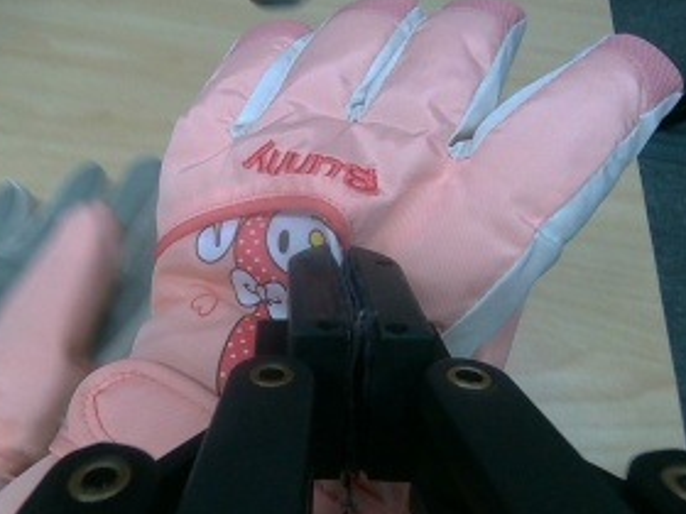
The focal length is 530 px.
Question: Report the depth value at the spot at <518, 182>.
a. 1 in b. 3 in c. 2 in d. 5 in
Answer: d

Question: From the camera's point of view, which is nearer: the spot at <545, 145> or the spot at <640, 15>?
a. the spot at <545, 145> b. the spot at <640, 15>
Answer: a

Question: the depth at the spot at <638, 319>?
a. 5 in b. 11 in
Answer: b

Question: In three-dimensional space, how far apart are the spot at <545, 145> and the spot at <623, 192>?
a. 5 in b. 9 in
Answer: b

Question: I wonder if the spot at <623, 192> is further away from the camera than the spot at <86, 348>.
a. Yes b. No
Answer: a

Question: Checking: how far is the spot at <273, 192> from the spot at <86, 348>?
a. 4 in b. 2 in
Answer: a

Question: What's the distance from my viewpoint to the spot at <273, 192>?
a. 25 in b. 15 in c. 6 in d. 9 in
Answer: c

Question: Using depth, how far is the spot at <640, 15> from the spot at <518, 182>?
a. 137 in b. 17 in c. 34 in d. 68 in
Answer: d

